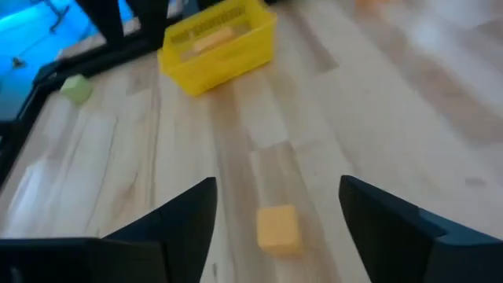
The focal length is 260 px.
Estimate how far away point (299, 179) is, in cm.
23.6
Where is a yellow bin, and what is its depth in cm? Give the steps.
Position in the image: (201, 71)
Edge pixels: (161, 71), (275, 17)
Size in the image = √((275 - 161)² + (71 - 17)²) = 126 px
True size ≈ 15.2 cm
Distance from the camera = focal length × true size / size in the image = 260 × 15.2 / 126 = 31.4 cm
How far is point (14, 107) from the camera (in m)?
0.446
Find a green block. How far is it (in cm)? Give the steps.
Position in the image: (75, 90)
Edge pixels: (66, 80), (89, 96)
Size in the image = √((89 - 66)² + (96 - 80)²) = 28 px
True size ≈ 4.5 cm
Distance from the camera = focal length × true size / size in the image = 260 × 4.5 / 28 = 41.8 cm
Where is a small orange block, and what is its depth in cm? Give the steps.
Position in the image: (278, 231)
Edge pixels: (276, 207), (281, 254)
Size in the image = √((281 - 276)² + (254 - 207)²) = 47 px
True size ≈ 3.6 cm
Distance from the camera = focal length × true size / size in the image = 260 × 3.6 / 47 = 19.9 cm
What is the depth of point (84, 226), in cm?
27.4
